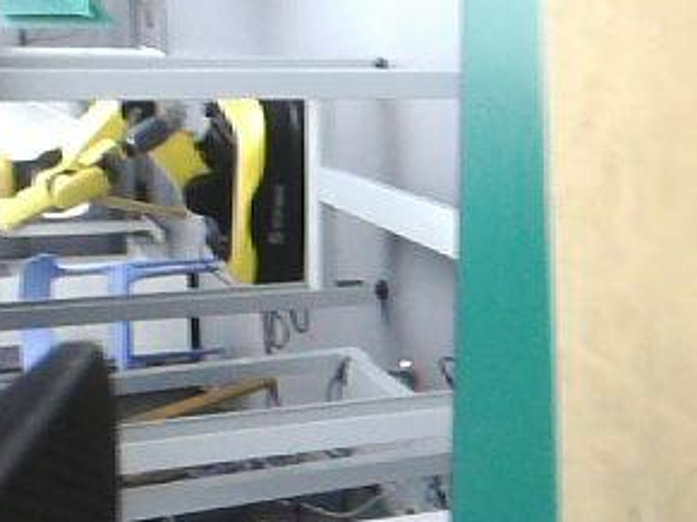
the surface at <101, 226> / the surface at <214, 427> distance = 3.08 meters.
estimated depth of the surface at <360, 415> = 1.95 meters.
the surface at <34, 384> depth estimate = 0.11 meters.
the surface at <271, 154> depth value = 3.09 meters.
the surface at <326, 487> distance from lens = 2.10 meters.
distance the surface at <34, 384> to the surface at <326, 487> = 2.03 meters.
